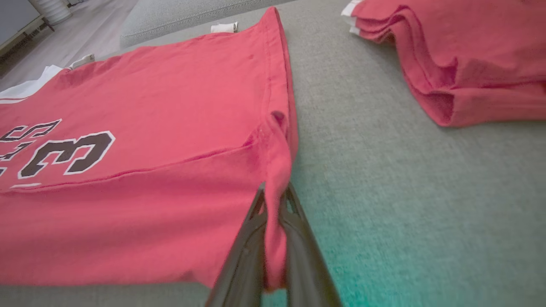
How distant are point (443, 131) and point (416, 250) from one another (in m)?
0.08

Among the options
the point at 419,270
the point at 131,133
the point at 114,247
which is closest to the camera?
the point at 419,270

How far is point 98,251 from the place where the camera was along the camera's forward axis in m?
0.12

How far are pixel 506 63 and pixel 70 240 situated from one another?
27.6cm

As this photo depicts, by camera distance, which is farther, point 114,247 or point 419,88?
point 419,88

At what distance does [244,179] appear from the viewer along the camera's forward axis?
0.391 feet

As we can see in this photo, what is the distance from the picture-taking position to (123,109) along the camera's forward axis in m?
0.18

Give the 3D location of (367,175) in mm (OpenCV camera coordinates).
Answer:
(55, 3, 122)

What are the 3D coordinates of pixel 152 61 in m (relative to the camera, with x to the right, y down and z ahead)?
(-0.132, -0.120, 0.227)

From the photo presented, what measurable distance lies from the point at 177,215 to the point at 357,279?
99 mm

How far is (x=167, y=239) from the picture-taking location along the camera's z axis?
115 millimetres

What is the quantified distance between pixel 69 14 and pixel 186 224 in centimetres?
370.7

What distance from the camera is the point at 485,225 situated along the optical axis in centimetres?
10.0

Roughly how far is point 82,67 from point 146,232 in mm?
258

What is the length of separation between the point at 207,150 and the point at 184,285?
0.08 m

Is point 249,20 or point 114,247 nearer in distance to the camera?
point 114,247

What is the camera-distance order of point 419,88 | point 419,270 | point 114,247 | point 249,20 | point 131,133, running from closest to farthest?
point 419,270 < point 114,247 < point 419,88 < point 131,133 < point 249,20

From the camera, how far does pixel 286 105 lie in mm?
138

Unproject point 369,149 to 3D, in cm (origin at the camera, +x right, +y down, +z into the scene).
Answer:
(5.9, -1.3, 13.0)

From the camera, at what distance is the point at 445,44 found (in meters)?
0.13

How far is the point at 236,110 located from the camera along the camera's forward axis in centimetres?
15.7

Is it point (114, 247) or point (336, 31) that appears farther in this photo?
point (336, 31)

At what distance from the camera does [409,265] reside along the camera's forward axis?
0.10 metres
